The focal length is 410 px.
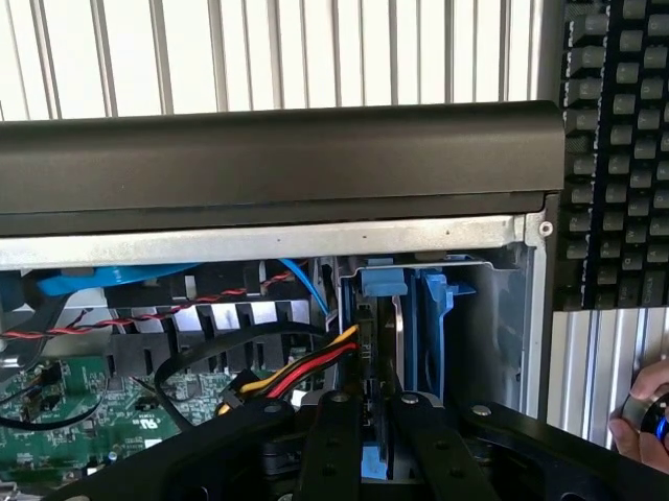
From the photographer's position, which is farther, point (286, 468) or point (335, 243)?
point (335, 243)

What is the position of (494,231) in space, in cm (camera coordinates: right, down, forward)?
(5.4, -0.8, 13.8)

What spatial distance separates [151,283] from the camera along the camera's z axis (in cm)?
21.2

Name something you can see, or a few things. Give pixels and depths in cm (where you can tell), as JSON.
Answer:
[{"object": "disk", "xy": [392, 366]}, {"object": "keyboard", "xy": [617, 147], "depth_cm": 27.4}]

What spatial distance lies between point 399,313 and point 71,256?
120 mm

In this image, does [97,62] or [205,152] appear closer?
[205,152]

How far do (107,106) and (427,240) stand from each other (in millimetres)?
269

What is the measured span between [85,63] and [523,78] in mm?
315

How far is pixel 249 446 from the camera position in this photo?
0.093 meters

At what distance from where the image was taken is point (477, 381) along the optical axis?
209 mm

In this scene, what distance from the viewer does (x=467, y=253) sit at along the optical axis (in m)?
0.166

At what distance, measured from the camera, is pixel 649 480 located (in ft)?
0.242

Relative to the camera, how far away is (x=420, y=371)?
21.0cm

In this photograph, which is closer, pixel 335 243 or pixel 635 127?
pixel 335 243

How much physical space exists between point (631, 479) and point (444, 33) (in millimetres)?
298

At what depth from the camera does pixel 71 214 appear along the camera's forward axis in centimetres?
13.3

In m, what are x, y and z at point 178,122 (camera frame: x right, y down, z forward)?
(-0.051, -0.043, 0.133)

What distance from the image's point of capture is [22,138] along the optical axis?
0.131m
